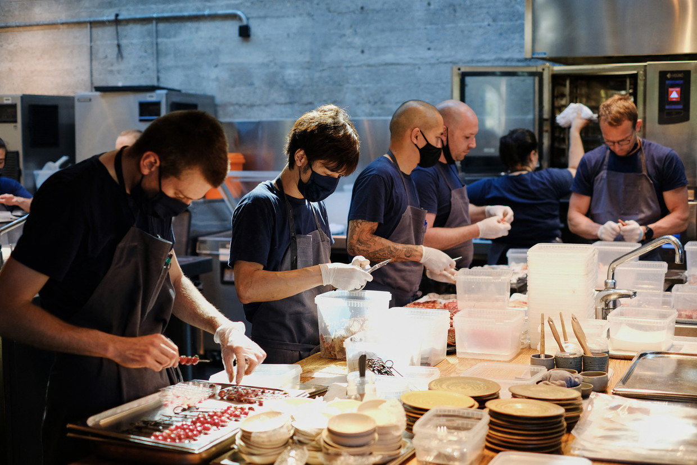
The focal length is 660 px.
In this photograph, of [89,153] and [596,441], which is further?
[89,153]

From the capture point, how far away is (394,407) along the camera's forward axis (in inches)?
59.7

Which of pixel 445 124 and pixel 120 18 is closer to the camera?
pixel 445 124

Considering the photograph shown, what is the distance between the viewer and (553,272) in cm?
258

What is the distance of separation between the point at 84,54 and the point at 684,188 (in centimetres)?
610

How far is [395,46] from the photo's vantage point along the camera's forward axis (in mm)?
6301

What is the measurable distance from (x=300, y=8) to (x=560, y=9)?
260 cm

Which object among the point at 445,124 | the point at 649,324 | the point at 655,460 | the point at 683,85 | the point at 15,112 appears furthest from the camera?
the point at 15,112

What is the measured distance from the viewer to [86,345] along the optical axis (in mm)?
1636

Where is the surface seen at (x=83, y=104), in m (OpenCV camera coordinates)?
(-2.57, -1.24, 6.42)

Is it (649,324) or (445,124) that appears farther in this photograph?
(445,124)

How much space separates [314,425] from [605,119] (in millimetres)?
3406

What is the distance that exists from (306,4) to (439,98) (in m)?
1.63

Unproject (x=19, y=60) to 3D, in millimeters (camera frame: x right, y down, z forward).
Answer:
(-3716, -1939, 7484)

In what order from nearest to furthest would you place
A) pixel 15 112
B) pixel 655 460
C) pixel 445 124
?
pixel 655 460, pixel 445 124, pixel 15 112

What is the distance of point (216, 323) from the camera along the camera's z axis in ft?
6.92

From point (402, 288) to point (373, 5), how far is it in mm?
3932

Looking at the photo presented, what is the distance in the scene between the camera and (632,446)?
149cm

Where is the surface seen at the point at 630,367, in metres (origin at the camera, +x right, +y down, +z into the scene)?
(0.92, 0.44, 2.16)

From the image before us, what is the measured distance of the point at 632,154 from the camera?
439cm

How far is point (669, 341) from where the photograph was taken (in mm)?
2432

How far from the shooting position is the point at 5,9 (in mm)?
7473

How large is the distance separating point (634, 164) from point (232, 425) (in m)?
3.66
